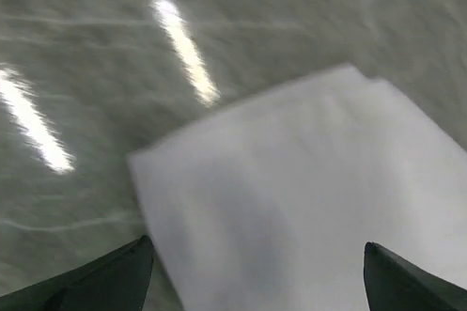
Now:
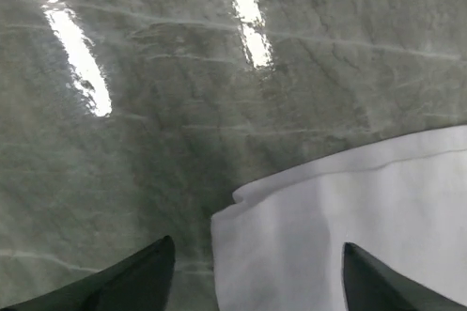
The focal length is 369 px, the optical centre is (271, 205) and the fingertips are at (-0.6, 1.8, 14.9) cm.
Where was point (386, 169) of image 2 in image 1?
[266, 116]
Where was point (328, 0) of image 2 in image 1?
out of view
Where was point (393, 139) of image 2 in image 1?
[264, 91]
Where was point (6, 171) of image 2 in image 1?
out of view
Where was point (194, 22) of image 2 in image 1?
[97, 21]
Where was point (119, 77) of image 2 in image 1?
[44, 68]
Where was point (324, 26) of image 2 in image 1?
[194, 14]
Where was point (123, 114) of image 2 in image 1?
[52, 96]
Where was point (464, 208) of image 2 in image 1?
[337, 139]
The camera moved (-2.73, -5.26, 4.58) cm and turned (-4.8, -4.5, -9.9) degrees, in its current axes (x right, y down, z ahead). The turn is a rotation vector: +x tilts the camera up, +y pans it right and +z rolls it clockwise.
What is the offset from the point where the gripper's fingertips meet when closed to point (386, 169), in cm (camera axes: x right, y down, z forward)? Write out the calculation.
Same point in image 1: (266, 116)
Lens distortion: small
With the camera's turn undone = (266, 116) rotated by (4.8, 4.5, 9.9) degrees = (314, 85)
Parallax in y = 85 − 169 = -84 px
Pixels from centre = 85 − 205 = -120 px
Depth = (focal length × move down − pixels from centre × move ahead) ÷ parallax = (369 × (-5.26) − (-120) × 4.58) ÷ (-84) = (-1940.94 − (-549.6)) ÷ (-84) = -1391.34 ÷ (-84) = 16.6 cm
Right of the camera = (x − centre x) × depth ÷ focal length = (386 − 271) × 16.6 ÷ 369 = 5.2 cm
Down from the camera = (y − centre y) × depth ÷ focal length = (169 − 205) × 16.6 ÷ 369 = -1.6 cm
Offset = (right, down, depth) − fingertips = (5.2, -1.6, 16.6) − (-0.6, 1.8, 14.9) = (5.8, -3.4, 1.7) cm
Between the fingers? no
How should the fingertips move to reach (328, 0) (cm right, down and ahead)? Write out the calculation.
Same point in image 1: out of view, so can't triangulate
Depth ≈ 13.7 cm
Right of the camera = (x − centre x) × depth ÷ focal length = (328 − 271) × 13.7 ÷ 369 = 2.1 cm
Down from the camera = (y − centre y) × depth ÷ focal length = (0 − 205) × 13.7 ÷ 369 = -7.6 cm
Offset = (right, down, depth) − fingertips = (2.1, -7.6, 13.7) − (-0.6, 1.8, 14.9) = (2.7, -9.4, -1.2) cm
Between the fingers? no
